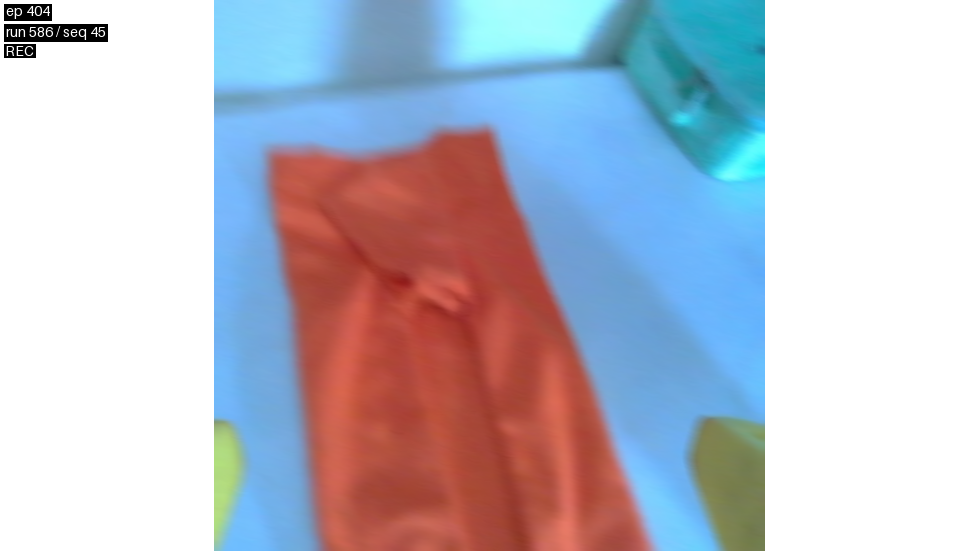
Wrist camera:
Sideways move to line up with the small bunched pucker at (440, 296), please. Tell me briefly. About 1.9cm to the left, I think.
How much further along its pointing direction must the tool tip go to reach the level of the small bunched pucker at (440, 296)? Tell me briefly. 28.2cm in the pointing direction.
